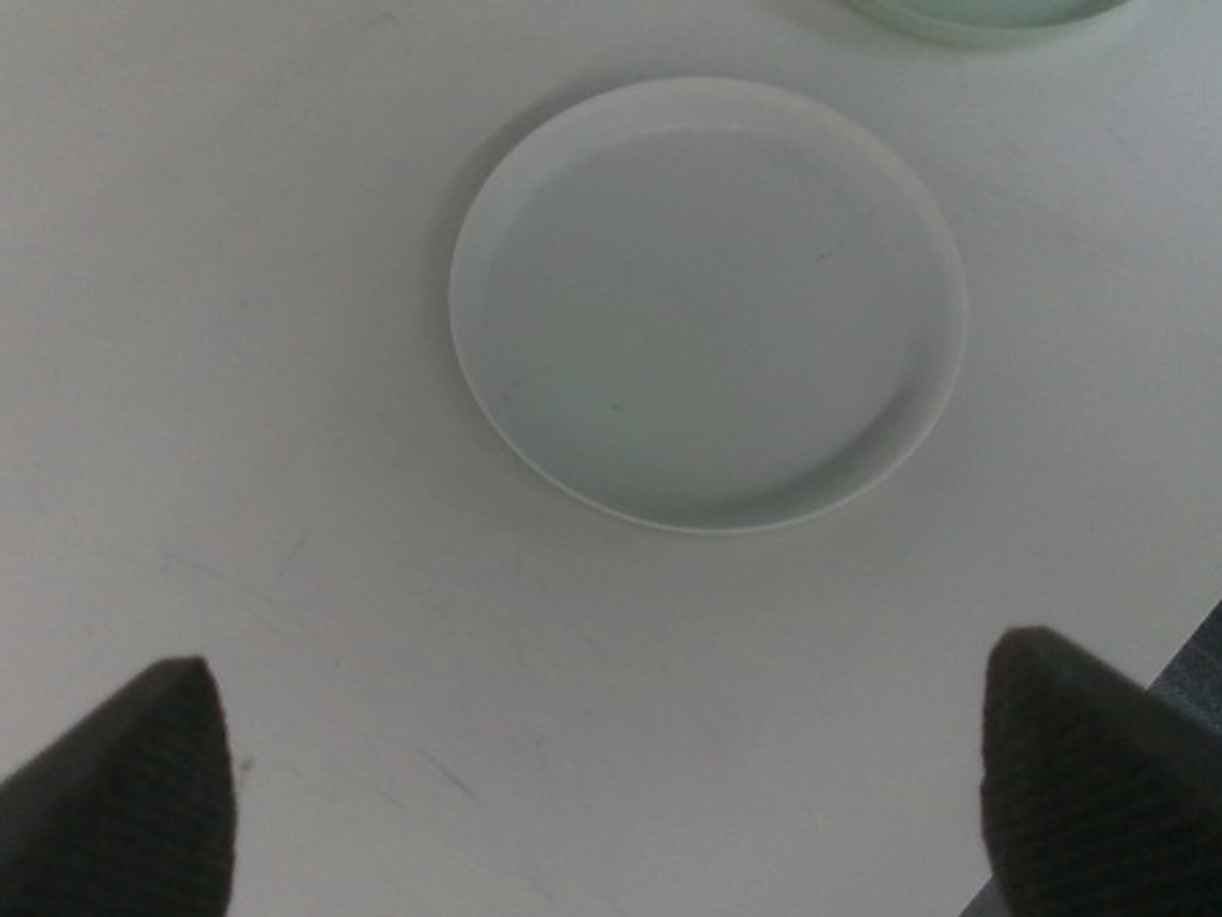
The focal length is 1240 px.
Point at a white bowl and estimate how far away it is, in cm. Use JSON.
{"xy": [709, 300], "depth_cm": 47.2}
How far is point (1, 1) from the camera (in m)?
0.540
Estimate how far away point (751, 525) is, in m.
0.426
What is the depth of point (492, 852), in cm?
39.4
